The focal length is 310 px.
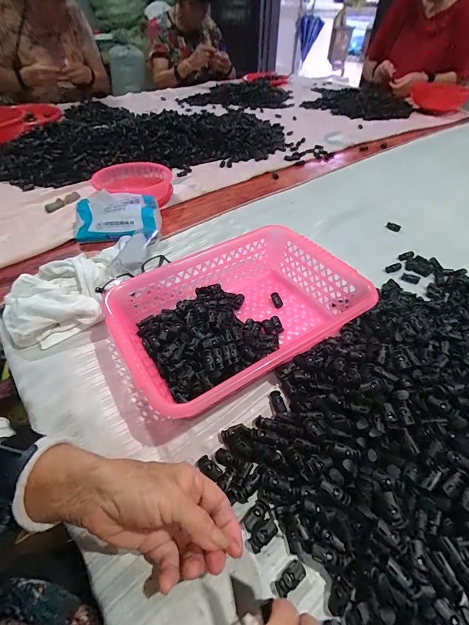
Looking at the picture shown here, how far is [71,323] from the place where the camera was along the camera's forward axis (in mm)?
440

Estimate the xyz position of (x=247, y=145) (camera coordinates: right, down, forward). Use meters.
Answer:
(0.039, -0.524, 0.979)

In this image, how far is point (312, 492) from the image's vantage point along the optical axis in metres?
0.29

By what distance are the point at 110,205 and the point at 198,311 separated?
1.100ft

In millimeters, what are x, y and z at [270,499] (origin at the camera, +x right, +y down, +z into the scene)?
(34, 176, 294)

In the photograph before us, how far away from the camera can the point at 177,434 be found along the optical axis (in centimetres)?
34.8

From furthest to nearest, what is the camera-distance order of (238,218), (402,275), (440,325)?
(238,218) > (402,275) > (440,325)

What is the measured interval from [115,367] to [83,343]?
0.07 metres

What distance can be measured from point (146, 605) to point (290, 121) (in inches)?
62.54

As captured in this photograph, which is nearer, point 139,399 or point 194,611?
point 194,611

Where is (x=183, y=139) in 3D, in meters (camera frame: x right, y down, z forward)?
(-0.156, -0.531, 0.957)

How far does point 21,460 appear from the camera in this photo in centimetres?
23.7

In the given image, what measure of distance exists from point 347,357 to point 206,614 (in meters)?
0.27

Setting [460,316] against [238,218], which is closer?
[460,316]

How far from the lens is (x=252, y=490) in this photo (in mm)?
302

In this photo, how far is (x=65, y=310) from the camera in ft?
1.38

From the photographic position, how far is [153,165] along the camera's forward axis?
793 mm

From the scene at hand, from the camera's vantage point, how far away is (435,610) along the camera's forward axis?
23.1 cm

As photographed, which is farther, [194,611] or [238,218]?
[238,218]

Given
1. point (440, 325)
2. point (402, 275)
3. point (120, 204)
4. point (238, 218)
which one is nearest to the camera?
point (440, 325)

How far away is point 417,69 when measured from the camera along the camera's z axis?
149.1cm

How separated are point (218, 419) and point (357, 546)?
170 mm

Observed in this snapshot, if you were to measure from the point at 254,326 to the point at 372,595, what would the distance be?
0.943 feet
